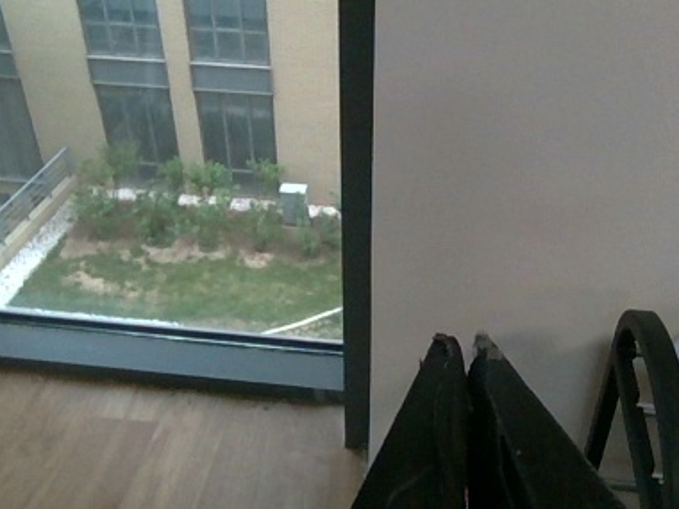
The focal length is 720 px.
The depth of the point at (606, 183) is 47.4 centimeters.
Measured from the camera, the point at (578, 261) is 51.3 centimeters away.
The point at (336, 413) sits 112.7 centimeters from the camera.
